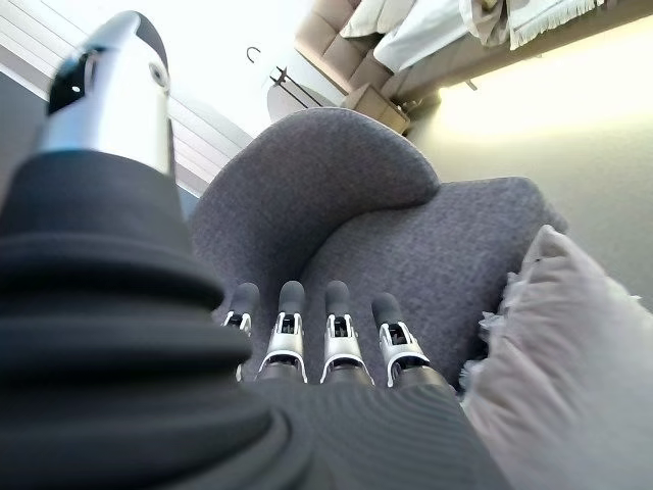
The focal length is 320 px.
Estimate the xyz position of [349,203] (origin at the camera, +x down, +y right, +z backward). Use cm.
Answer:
(-6.7, 13.4, -88.6)

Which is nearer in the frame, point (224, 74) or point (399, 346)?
point (399, 346)

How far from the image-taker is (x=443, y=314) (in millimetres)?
496

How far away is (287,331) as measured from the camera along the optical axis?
0.410ft

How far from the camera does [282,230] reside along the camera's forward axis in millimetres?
991

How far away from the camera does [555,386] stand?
1.252 feet

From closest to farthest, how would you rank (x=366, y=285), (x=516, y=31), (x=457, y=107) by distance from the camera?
(x=366, y=285)
(x=516, y=31)
(x=457, y=107)

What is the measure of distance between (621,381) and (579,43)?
1.048 m

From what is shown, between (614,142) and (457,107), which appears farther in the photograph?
(457,107)

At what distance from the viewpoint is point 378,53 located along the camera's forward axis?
6.285 feet

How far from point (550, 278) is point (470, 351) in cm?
15.5

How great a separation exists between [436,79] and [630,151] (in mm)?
861

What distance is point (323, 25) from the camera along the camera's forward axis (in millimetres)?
1932

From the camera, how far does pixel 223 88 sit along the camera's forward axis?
6.026 ft

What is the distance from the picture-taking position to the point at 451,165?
1371mm

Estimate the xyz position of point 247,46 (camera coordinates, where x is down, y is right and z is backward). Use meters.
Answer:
(-1.018, -0.305, -1.811)

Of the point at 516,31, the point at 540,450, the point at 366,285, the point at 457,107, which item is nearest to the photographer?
the point at 540,450

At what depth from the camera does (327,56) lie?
6.498 feet

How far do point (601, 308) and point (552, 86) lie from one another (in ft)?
3.613

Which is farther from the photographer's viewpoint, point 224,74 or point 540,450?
point 224,74

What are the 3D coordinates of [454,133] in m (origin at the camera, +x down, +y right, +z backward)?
(-0.440, 0.714, -1.496)

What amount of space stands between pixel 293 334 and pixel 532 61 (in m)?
1.427

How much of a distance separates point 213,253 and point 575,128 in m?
1.157
